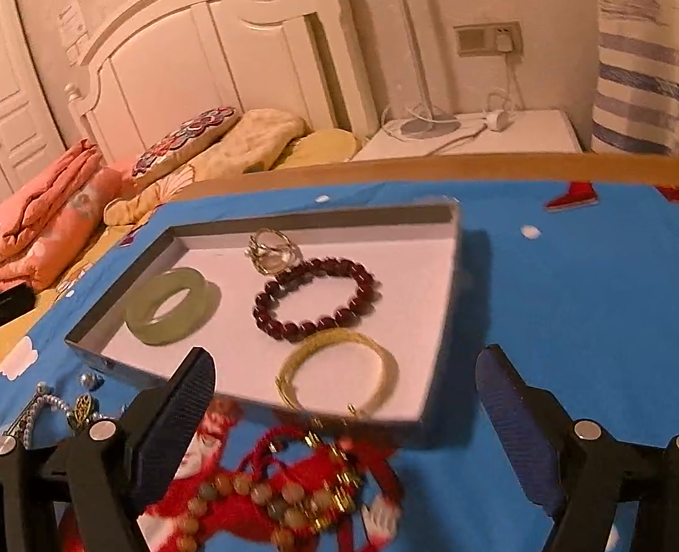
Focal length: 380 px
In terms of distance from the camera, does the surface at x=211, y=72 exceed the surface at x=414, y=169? Yes
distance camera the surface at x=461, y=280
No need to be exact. Roughly 242 mm
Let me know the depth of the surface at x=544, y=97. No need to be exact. Roughly 824 mm
